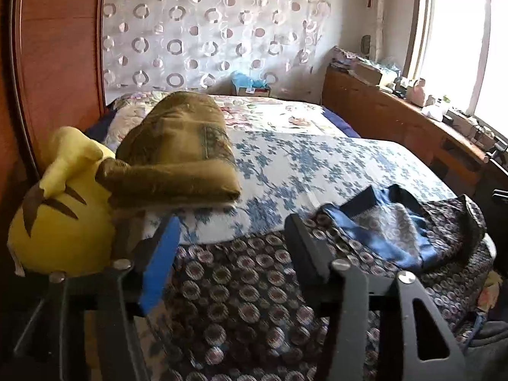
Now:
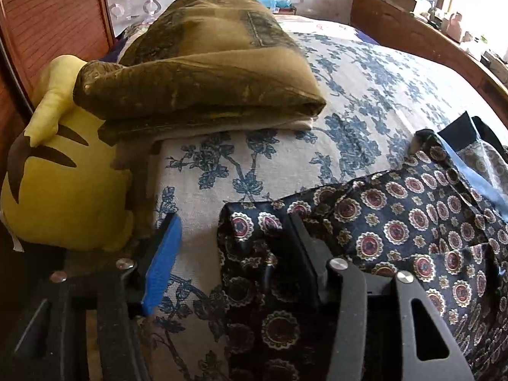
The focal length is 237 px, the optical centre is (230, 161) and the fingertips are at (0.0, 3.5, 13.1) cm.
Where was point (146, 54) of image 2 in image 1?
[138, 152]
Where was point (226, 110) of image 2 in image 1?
[181, 197]
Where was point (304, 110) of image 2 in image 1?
[227, 197]
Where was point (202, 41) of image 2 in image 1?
[172, 151]
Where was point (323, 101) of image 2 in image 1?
[238, 192]
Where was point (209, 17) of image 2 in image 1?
[178, 130]
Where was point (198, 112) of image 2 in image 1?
[166, 197]
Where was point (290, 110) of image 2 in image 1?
[217, 197]
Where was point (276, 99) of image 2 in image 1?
[209, 192]
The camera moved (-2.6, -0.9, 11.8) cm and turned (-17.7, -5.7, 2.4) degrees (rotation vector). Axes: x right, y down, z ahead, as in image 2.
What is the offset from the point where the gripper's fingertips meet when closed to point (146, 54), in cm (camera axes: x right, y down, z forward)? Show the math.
Same point in image 1: (138, 152)
Lens distortion: too large to triangulate
Depth ≈ 19.3 cm
Right of the camera ≈ -7.8 cm
Down from the camera ≈ -9.9 cm
Offset = (right, down, depth) − fingertips = (-7.8, -9.9, 19.3) − (0.0, 3.5, 13.1) = (-7.8, -13.4, 6.2) cm
Is that point where the fingertips would close? no
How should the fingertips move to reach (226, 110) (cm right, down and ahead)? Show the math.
Same point in image 1: (181, 197)
Lens distortion: too large to triangulate
Depth ≈ 14.0 cm
Right of the camera = (x − centre x) × depth ÷ focal length = (226 − 230) × 14.0 ÷ 237 = -0.2 cm
Down from the camera = (y − centre y) × depth ÷ focal length = (110 − 161) × 14.0 ÷ 237 = -3.0 cm
Offset = (right, down, depth) − fingertips = (-0.2, -3.0, 14.0) − (0.0, 3.5, 13.1) = (-0.2, -6.5, 0.9) cm
Is that point where the fingertips would close? no
